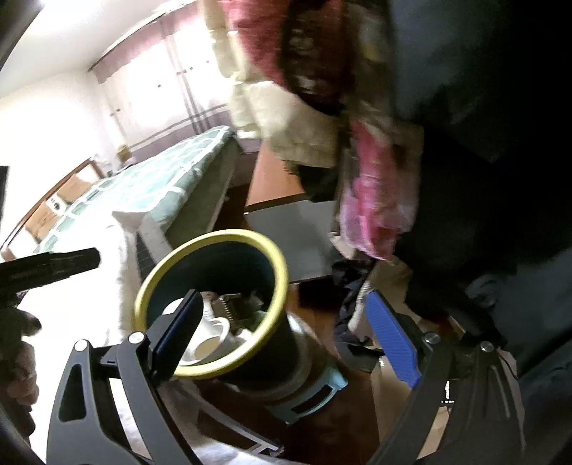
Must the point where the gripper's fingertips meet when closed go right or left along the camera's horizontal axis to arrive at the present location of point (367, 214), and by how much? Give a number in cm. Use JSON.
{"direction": "right", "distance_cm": 8.0}

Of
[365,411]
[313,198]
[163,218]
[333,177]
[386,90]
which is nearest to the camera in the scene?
[386,90]

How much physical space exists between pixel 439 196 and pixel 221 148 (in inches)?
69.25

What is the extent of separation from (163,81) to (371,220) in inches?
131.72

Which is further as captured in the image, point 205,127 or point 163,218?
point 205,127

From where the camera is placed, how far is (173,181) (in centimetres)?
105.1

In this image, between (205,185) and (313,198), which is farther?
(205,185)

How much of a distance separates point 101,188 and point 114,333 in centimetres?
270.4

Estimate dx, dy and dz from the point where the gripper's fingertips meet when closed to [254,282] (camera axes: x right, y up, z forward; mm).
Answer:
(-53, -51, 257)

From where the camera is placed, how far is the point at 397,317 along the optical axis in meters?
0.081

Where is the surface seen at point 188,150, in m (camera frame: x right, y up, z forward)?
(-0.769, 0.679, 1.573)

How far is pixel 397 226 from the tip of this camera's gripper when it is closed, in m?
0.129

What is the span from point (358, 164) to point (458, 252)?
0.448 feet

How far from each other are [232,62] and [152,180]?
127.4 cm

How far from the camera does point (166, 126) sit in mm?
2556

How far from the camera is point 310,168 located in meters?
0.394

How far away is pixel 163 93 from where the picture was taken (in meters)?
2.254

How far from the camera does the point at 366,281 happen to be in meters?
0.361

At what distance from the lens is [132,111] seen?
232.4 cm

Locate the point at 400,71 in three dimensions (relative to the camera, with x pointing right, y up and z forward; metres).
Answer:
(0.072, 0.101, 0.093)

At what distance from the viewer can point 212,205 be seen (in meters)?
1.361

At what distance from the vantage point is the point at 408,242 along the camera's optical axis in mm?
198

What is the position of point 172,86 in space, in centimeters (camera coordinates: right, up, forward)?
(-152.2, 201.5, 221.4)

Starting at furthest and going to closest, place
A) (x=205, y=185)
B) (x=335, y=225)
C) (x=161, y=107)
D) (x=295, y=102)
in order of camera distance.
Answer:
(x=161, y=107)
(x=205, y=185)
(x=335, y=225)
(x=295, y=102)

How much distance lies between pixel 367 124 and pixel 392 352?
0.152m

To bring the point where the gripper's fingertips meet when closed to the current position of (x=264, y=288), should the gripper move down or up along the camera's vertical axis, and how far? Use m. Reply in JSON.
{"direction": "down", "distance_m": 0.062}

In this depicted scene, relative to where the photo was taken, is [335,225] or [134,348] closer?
[134,348]
